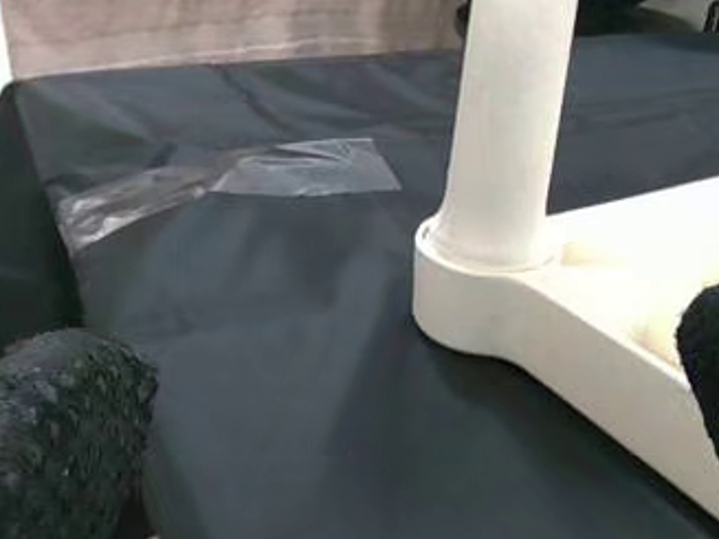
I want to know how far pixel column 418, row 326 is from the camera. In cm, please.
34.8cm
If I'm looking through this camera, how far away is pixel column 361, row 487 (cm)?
26.8cm
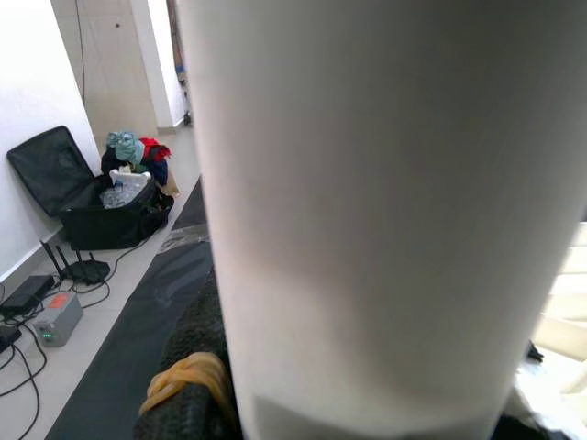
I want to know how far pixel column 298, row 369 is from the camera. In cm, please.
6.1cm
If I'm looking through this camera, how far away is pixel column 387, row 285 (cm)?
5.1cm
